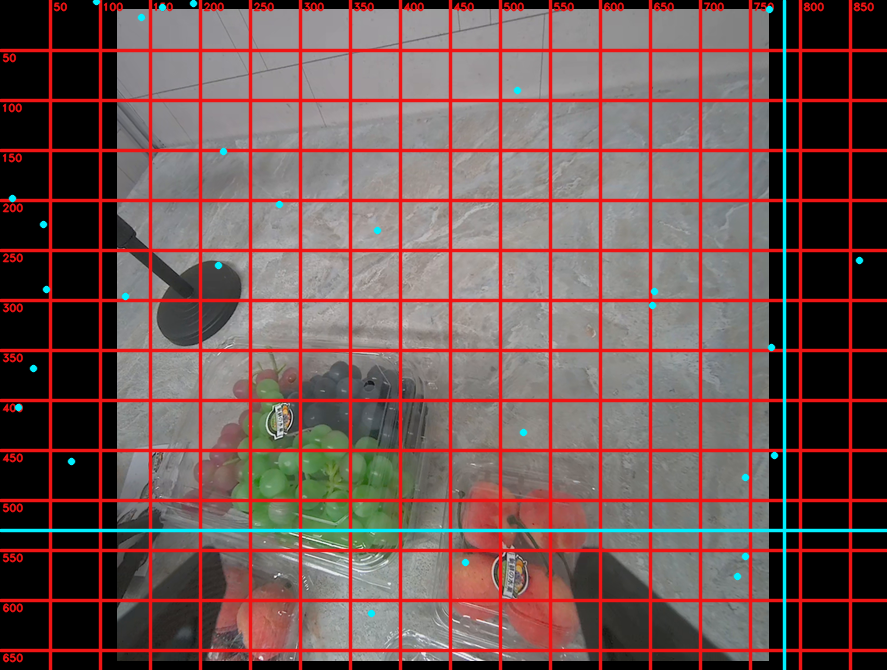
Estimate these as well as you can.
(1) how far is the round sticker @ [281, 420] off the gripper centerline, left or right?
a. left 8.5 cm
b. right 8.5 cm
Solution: a. left 8.5 cm
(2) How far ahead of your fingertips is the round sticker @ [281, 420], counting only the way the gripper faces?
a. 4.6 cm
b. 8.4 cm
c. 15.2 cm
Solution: c. 15.2 cm
